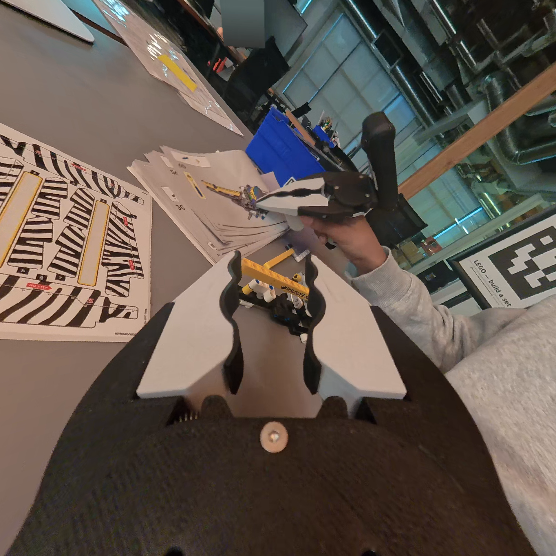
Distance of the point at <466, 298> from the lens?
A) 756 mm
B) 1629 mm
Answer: A)
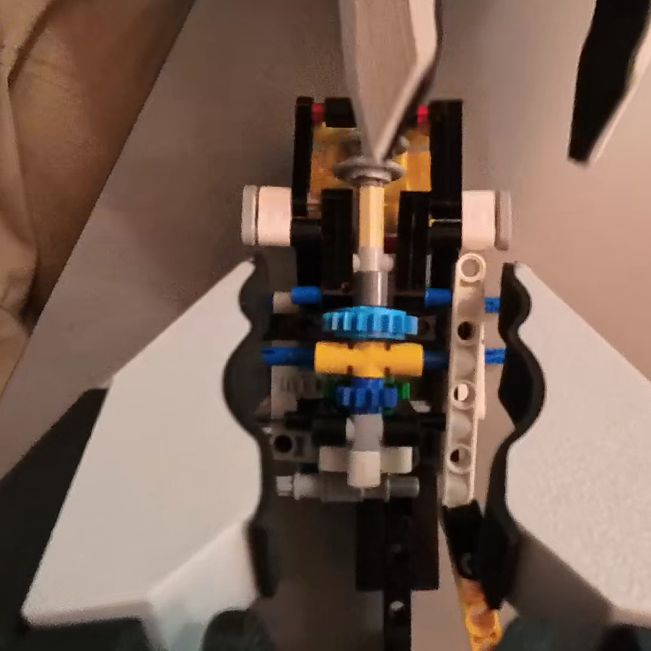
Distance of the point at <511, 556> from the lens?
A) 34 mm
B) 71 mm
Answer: B)
